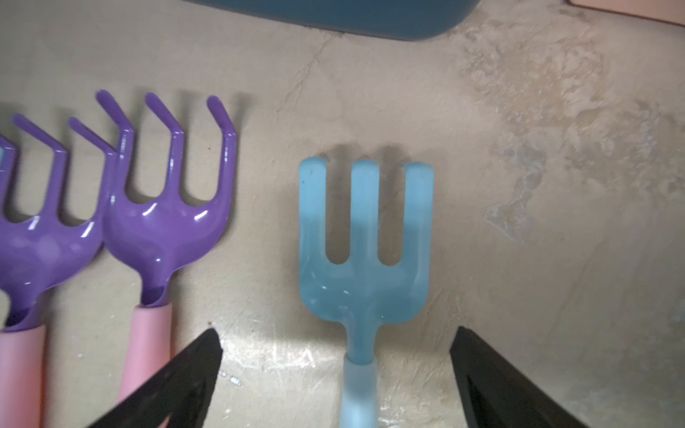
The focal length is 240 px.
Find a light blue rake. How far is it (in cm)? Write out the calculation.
Position in the image: (360, 293)
Endpoints: (300, 291), (426, 297)
Apparent span = sqrt((426 - 300)^2 + (297 - 291)^2) = 126 px
Real span: about 6.4 cm
Distance from the camera = focal length * real span / apparent span = 240 * 6.4 / 126 = 12.2 cm
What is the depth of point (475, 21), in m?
0.159
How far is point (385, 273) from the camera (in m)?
0.122
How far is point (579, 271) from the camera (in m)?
0.148
